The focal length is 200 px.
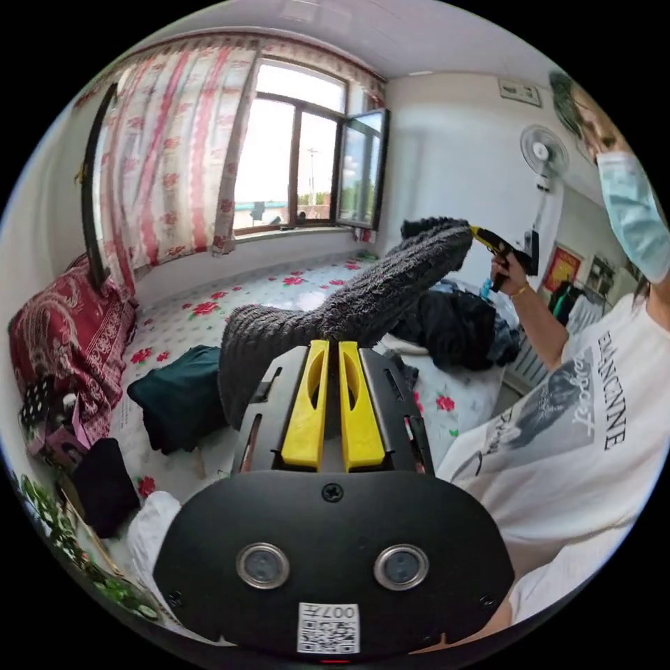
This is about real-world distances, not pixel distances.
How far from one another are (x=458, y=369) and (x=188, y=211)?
7.957 feet

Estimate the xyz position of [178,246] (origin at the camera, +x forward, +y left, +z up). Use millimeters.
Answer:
(1283, 1441, 834)

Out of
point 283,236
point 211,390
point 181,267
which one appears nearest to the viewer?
point 211,390

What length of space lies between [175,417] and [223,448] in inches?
9.24

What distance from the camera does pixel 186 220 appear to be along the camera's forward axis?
3.954 feet

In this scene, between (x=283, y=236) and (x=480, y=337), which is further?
(x=283, y=236)

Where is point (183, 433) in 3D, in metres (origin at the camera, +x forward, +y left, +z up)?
(0.500, 0.536, -0.324)

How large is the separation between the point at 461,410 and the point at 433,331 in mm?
500

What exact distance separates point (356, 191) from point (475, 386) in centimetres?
278.8

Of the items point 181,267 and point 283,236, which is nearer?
point 181,267

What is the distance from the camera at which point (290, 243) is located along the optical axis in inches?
82.83

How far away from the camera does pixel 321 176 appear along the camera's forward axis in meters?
2.066

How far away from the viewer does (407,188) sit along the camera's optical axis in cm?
199.9

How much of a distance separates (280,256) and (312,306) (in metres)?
1.015

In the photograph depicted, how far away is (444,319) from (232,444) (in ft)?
4.259

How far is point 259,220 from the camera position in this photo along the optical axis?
6.343ft

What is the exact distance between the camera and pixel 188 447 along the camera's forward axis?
1.720ft

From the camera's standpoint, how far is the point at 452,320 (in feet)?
3.588

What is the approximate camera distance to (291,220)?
2.190 m

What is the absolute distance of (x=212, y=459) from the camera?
0.581 metres

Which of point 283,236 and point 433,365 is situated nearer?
point 433,365

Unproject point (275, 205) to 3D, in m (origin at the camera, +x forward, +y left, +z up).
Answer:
(1.940, 0.755, 1.594)

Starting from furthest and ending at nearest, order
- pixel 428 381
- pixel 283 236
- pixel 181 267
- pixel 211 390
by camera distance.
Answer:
1. pixel 283 236
2. pixel 181 267
3. pixel 428 381
4. pixel 211 390
